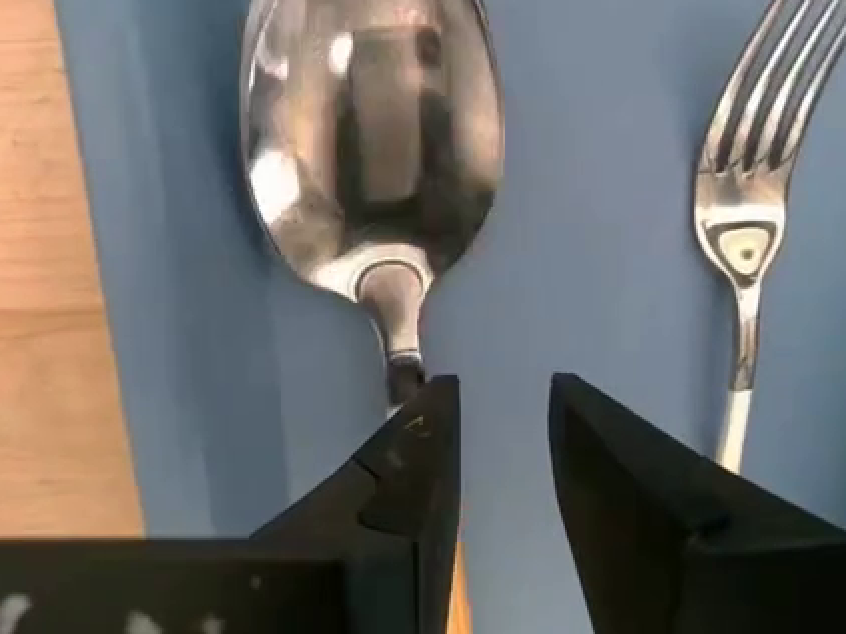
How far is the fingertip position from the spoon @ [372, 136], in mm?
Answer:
About 52 mm
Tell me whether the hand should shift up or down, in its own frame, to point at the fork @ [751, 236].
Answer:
Up
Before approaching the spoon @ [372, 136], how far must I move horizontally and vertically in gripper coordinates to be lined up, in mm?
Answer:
23 mm left, 44 mm up
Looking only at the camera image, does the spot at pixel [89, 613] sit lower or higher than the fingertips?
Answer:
Lower
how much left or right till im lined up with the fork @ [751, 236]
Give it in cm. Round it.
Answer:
5 cm right
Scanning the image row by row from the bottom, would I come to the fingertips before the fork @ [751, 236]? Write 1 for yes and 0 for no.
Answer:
1
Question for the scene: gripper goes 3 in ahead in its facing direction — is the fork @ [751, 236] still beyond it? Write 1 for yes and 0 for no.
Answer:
0
